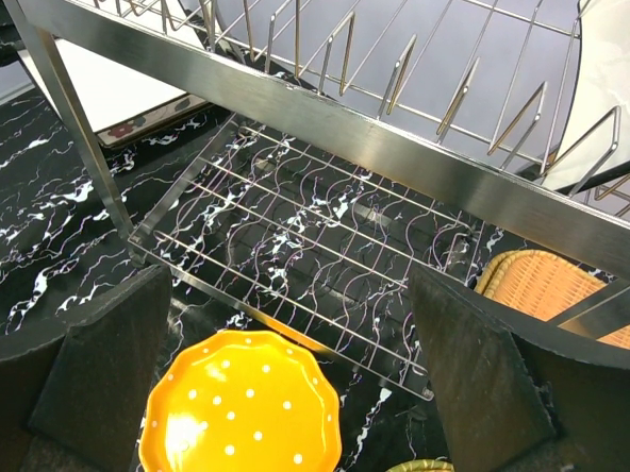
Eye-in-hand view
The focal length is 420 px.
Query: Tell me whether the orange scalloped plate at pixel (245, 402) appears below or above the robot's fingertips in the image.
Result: below
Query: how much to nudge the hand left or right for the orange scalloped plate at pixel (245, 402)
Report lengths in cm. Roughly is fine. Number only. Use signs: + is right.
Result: -5
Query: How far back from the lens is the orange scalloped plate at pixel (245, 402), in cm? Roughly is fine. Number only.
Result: 43
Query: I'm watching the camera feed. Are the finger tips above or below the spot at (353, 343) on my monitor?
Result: above
